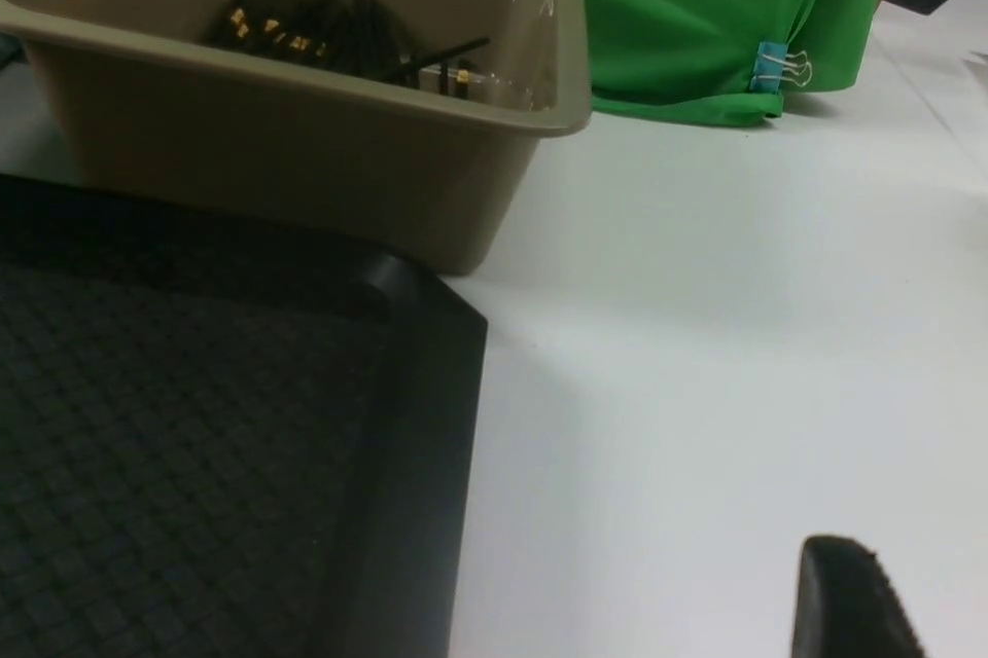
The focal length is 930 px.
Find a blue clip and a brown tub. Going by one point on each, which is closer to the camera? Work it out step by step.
Blue clip: at (770, 67), depth ≈ 66.0 cm
Brown tub: at (295, 156), depth ≈ 37.5 cm
Comparison: 37.5 < 66.0
Closer: brown tub
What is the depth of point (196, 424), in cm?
31.4
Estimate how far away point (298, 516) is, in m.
0.294
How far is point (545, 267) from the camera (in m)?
0.459
